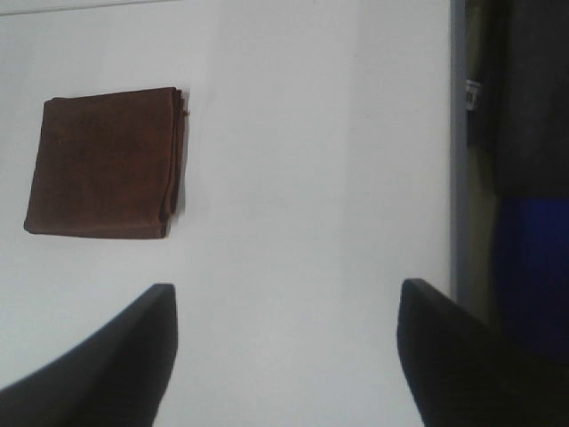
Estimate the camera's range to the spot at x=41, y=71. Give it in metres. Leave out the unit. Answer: 0.563
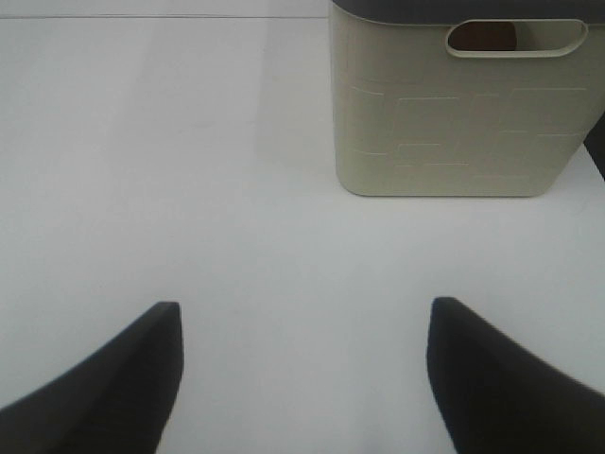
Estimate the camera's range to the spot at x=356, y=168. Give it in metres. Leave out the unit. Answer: 0.443
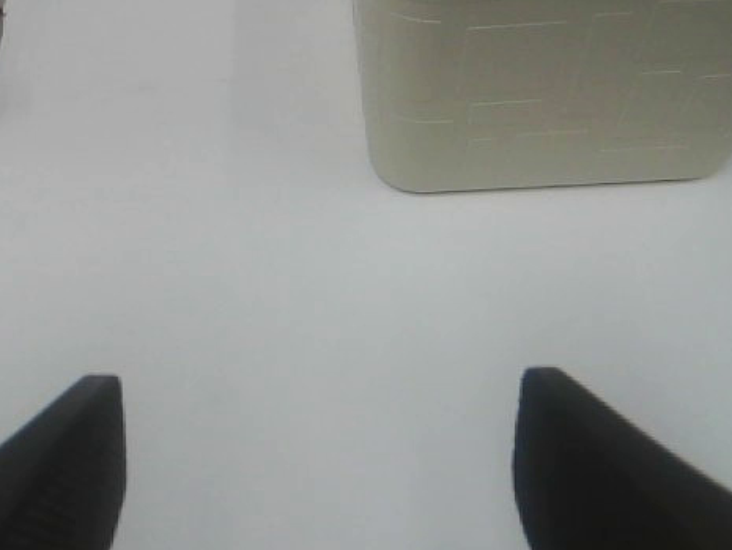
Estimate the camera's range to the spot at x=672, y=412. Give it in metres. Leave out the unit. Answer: 0.396
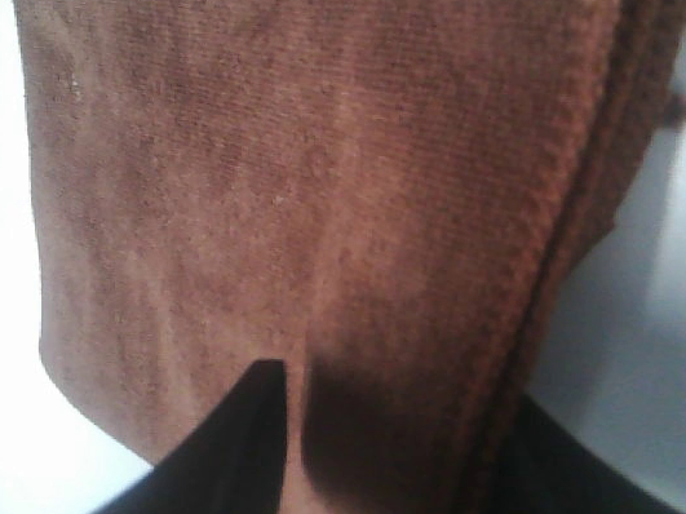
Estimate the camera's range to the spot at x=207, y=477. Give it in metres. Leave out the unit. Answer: 0.080
